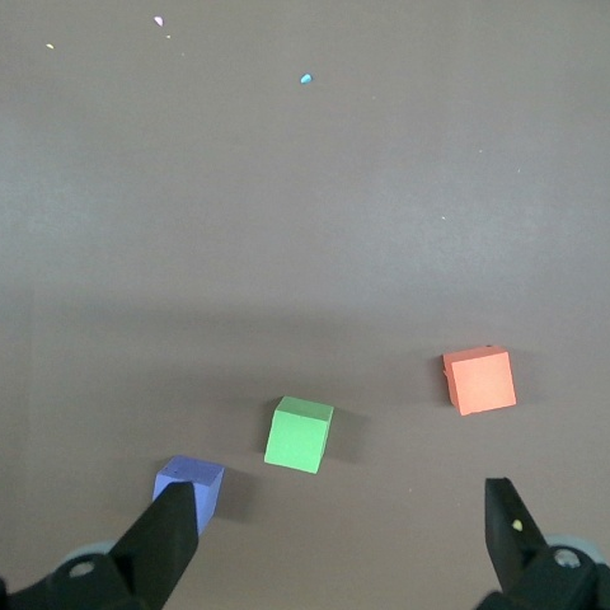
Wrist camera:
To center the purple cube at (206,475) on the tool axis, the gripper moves 0.175 meters to the left and 0.175 meters down.
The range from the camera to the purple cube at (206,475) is 0.553 meters.
